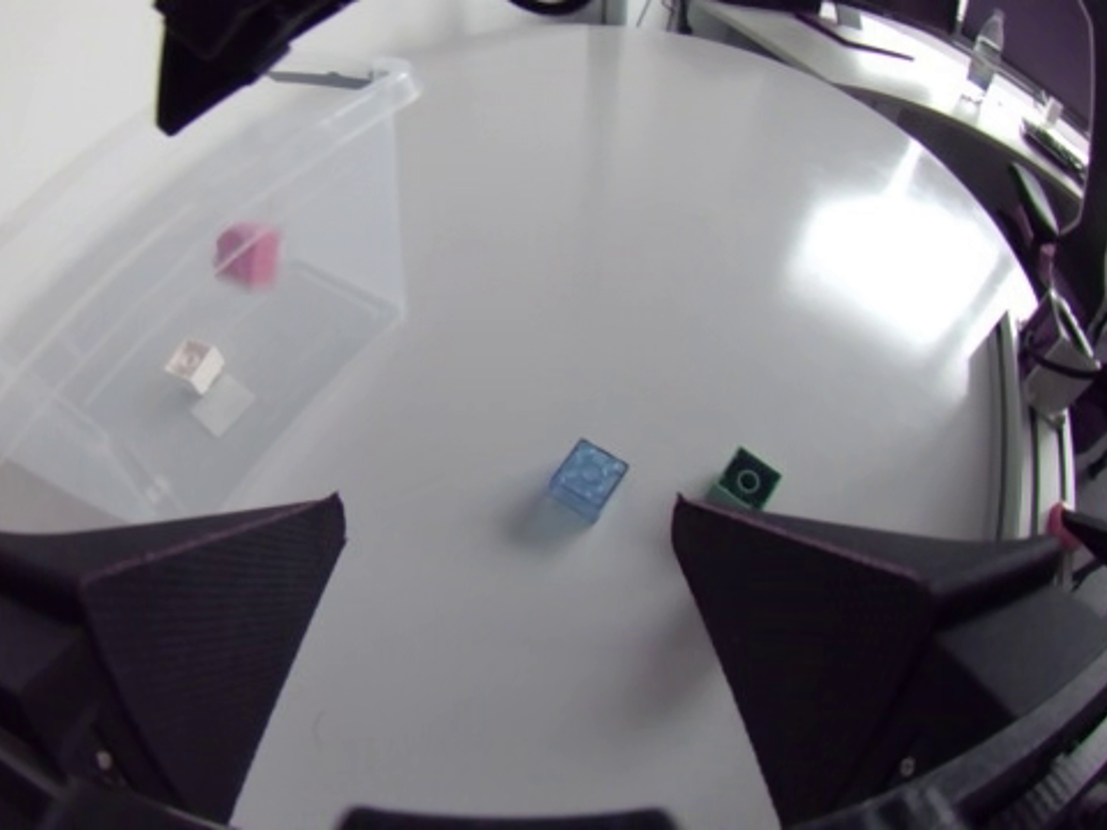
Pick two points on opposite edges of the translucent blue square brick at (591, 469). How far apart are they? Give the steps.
Actual size ≈ 3.5 cm
Endpoints: (569, 505), (604, 450)
Size in pixels = √((604 - 569)² + (505 - 450)²) = 65 px
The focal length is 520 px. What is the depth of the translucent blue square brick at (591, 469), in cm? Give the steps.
Distance from the camera = focal length · actual size / size in pixels = 520 · 3.5 / 65 = 28.0 cm
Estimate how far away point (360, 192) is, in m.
0.258
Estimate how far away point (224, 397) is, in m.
0.330
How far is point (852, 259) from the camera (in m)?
0.397
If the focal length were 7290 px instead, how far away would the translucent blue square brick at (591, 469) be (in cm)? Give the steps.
Distance from the camera = focal length · actual size / size in pixels = 7290 · 3.5 / 65 = 392.5 cm
